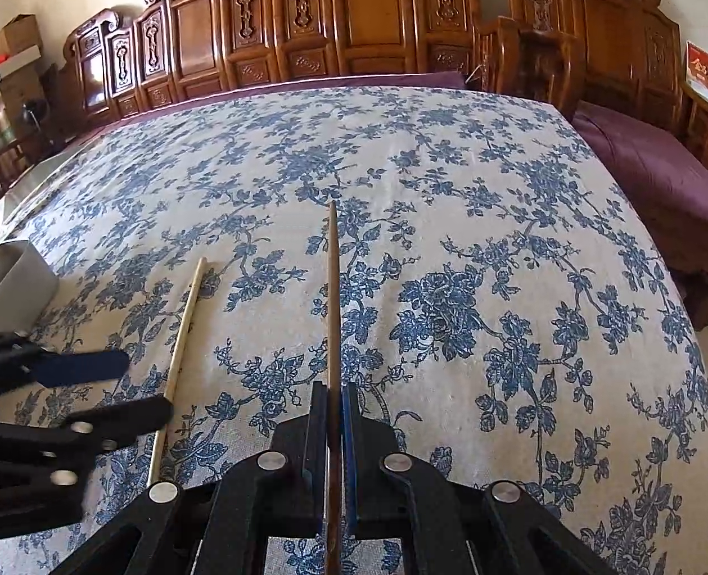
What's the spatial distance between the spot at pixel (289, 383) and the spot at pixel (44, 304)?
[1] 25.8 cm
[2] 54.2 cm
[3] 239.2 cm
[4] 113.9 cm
1
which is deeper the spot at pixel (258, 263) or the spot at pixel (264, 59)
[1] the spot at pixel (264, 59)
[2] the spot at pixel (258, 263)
1
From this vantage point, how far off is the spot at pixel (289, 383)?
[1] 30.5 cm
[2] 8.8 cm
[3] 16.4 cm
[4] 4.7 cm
3
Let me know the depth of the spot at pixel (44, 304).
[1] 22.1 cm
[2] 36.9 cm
1
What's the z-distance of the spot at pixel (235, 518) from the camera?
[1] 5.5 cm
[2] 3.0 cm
1
